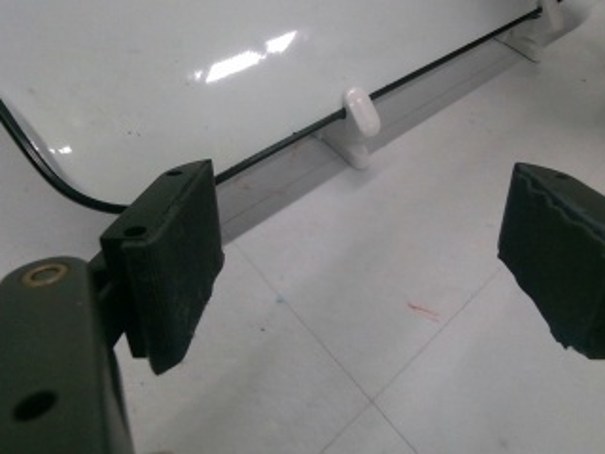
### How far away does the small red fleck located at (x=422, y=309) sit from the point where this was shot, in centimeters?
Its depth is about 16.0 centimeters.

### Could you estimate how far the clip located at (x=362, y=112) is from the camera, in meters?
I'd estimate 0.174 meters.

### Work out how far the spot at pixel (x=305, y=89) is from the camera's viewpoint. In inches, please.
Roughly 6.6 inches from the viewpoint.

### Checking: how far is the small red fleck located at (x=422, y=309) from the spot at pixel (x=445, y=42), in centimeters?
roughly 13.9 centimeters

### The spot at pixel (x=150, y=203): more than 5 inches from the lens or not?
No

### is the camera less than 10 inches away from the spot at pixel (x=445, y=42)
Yes

